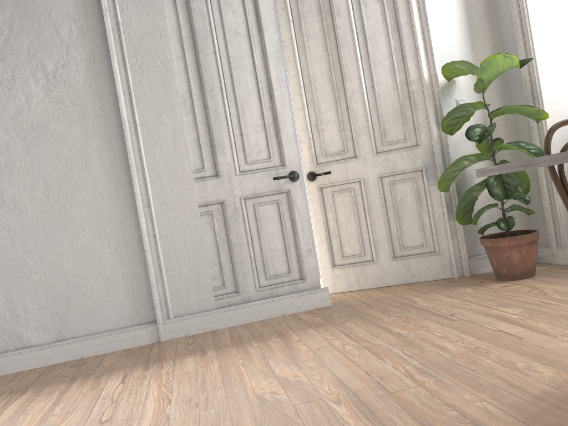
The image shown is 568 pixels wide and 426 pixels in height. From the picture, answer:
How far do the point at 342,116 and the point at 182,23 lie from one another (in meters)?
1.41

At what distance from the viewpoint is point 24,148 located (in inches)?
129

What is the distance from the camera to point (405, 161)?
3.90 m

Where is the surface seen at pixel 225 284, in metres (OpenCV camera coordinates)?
(-0.42, 0.48, 3.54)

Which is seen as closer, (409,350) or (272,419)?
(272,419)

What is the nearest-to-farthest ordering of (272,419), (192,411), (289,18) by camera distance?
(272,419)
(192,411)
(289,18)

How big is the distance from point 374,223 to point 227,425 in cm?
245

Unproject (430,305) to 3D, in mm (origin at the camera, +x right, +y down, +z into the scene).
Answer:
(927, 559, 3121)

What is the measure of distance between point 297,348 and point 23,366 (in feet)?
6.17

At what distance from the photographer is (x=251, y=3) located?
3628 mm

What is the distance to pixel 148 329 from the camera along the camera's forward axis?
338cm

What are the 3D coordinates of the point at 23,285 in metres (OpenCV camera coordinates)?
(-1.73, 0.46, 3.26)

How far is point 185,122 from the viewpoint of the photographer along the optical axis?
3519 millimetres

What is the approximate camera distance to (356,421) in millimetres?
1675

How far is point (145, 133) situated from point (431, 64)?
2.23 meters

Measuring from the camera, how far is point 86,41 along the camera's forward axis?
3.36 metres

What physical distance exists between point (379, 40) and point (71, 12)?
2.27 meters

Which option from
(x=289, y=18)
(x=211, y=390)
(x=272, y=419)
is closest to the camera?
(x=272, y=419)

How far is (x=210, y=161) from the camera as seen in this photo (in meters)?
3.55

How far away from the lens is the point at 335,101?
13.2 ft

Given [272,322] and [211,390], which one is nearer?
[211,390]

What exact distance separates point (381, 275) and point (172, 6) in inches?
102
